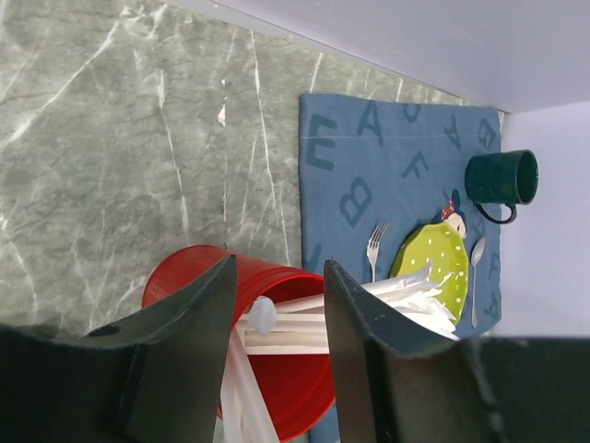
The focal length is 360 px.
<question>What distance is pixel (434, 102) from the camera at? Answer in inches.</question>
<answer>about 21.9 inches</answer>
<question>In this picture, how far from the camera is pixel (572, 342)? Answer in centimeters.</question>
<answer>about 3.3 centimeters</answer>
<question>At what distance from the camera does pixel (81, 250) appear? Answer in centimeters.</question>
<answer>about 28.2 centimeters</answer>
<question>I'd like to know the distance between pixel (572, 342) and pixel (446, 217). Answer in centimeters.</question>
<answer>about 58.8 centimeters</answer>
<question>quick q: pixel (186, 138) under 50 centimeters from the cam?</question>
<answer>yes</answer>
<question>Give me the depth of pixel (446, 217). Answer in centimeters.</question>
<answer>about 57.8 centimeters</answer>
